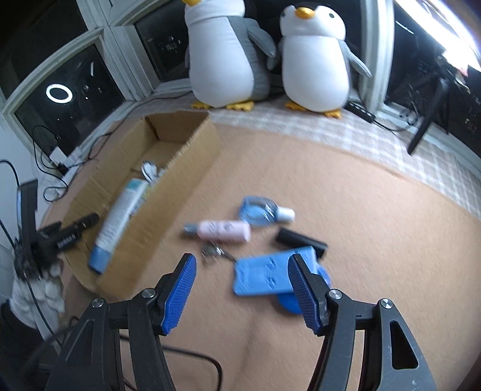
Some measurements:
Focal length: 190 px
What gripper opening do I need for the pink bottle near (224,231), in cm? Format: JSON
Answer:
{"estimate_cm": 1.9}
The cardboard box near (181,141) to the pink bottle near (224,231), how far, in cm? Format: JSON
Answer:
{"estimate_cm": 20.3}
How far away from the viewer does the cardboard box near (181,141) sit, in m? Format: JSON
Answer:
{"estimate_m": 0.299}
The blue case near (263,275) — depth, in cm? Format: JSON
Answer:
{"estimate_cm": 16.2}
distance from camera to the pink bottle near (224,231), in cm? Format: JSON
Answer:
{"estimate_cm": 18.4}
